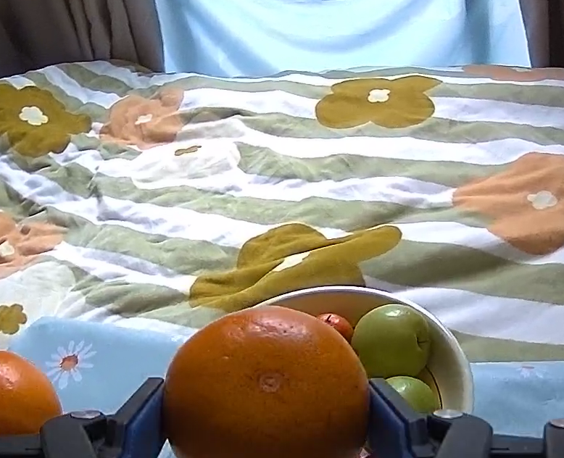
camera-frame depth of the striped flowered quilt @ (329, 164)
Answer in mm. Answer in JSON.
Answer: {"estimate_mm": 993}
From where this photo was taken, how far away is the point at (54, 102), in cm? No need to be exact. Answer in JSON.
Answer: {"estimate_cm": 136}
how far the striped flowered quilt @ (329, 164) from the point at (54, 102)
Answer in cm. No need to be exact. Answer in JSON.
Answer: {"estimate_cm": 82}
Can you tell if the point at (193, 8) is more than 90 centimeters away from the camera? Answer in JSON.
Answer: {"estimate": true}
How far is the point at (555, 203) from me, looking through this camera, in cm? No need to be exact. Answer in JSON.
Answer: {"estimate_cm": 77}
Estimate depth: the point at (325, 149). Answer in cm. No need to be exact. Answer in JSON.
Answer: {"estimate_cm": 103}
